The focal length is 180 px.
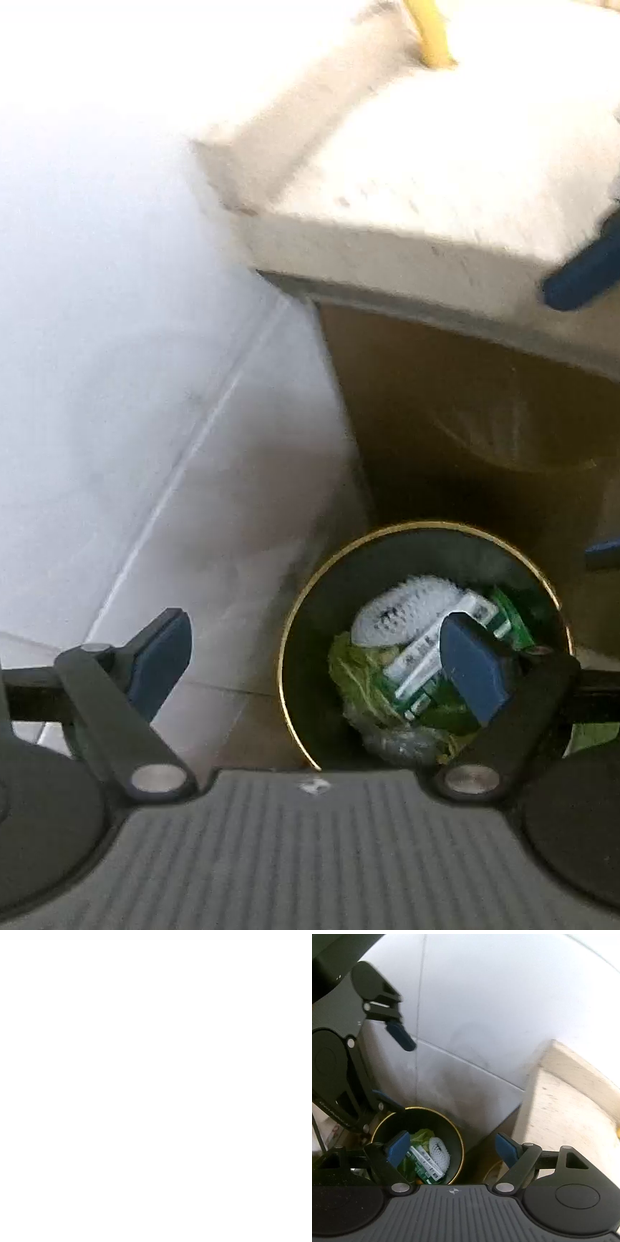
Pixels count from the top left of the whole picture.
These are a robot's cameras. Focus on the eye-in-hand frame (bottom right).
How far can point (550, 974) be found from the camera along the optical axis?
0.167 metres

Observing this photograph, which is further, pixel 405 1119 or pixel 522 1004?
pixel 405 1119

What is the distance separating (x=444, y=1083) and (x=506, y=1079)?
0.147 m

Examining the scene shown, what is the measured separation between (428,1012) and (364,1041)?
0.232 metres

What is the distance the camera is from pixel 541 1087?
24.2 centimetres

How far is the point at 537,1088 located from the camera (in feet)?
0.782

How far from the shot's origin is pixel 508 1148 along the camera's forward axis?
107mm

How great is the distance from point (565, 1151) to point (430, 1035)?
11.66 inches

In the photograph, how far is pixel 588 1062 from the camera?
0.224m

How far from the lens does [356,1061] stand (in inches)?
3.70

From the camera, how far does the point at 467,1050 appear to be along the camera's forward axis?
0.311 meters

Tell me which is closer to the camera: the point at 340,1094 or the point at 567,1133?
the point at 340,1094

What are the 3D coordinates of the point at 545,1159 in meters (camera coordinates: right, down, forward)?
(0.044, 0.038, 0.084)

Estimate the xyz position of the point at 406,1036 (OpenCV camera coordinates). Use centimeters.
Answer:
(-6.1, -5.3, 17.0)

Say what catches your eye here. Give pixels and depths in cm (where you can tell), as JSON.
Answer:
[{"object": "white foam net", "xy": [440, 1151]}, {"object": "flattened milk carton", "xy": [426, 1159], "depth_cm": 46.7}]

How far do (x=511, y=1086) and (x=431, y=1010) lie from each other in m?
0.202

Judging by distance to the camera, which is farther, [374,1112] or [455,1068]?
[455,1068]

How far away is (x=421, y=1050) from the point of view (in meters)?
0.355
